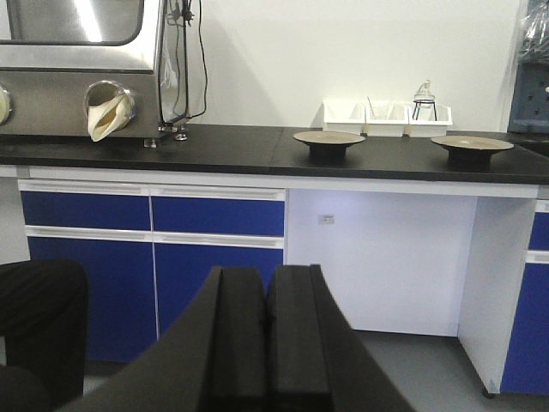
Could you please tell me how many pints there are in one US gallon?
There are eight pints in one US gallon.
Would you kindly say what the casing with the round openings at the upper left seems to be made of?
It seems to be made of brushed metal, probably stainless steel.
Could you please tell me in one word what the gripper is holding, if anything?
Nothing
Let me know how far beyond the round glove port at (110, 112) point (438, 128) sits along the viewing direction. I need it in metres. Round it. Number only.
0.3
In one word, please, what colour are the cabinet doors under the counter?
Blue
